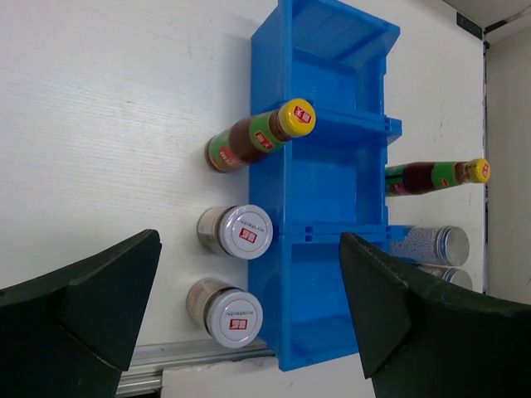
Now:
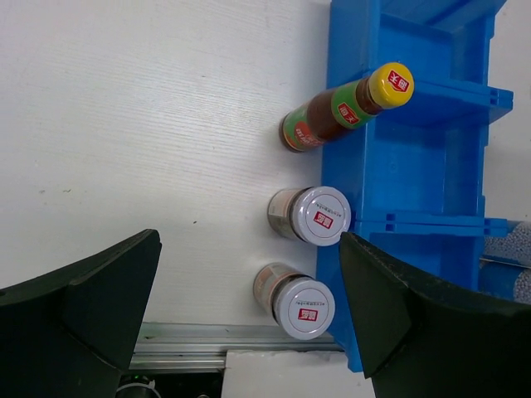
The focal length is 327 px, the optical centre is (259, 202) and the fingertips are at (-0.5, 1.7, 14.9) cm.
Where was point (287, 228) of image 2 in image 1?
[216, 244]
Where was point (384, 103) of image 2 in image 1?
[292, 132]
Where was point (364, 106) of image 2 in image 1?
[277, 134]
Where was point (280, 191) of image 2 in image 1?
[208, 210]
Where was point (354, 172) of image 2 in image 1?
[276, 190]
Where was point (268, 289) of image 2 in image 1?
[200, 304]
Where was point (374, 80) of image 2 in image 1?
[282, 113]
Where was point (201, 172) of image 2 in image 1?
[129, 195]
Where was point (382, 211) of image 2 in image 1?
[302, 224]
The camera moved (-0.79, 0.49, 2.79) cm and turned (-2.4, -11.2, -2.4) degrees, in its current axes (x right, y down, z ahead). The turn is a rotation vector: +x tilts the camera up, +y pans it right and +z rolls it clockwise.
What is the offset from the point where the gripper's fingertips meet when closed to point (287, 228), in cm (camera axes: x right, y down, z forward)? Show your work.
Same point in image 1: (216, 244)
Lens distortion: small
Corrected for the turn = (216, 244) rotated by (2.4, 11.2, 2.4) degrees = (279, 229)
Disparity in x = 279 − 287 = -8 px, too small to triangulate
Estimated depth ≈ 35.5 cm
Right of the camera = (x − centre x) × depth / focal length = (287 − 259) × 35.5 / 327 = 3.0 cm
Down from the camera = (y − centre y) × depth / focal length = (228 − 202) × 35.5 / 327 = 2.8 cm
From the fingertips = (right, down, depth) − fingertips = (3.0, 2.8, 35.5) − (-0.5, 1.7, 14.9) = (3.5, 1.1, 20.6) cm
Would closing now pinch that exact spot? no
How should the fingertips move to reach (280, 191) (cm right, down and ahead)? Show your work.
Same point in image 1: (208, 210)
Lens distortion: small
Corrected for the turn = (208, 210) rotated by (2.4, 11.2, 2.4) degrees = (272, 195)
Disparity in x = 272 − 280 = -8 px, too small to triangulate
Estimated depth ≈ 41.0 cm
Right of the camera = (x − centre x) × depth / focal length = (280 − 259) × 41.0 / 327 = 2.6 cm
Down from the camera = (y − centre y) × depth / focal length = (191 − 202) × 41.0 / 327 = -1.4 cm
From the fingertips = (right, down, depth) − fingertips = (2.6, -1.4, 41.0) − (-0.5, 1.7, 14.9) = (3.1, -3.1, 26.1) cm
Would closing now pinch that exact spot? no
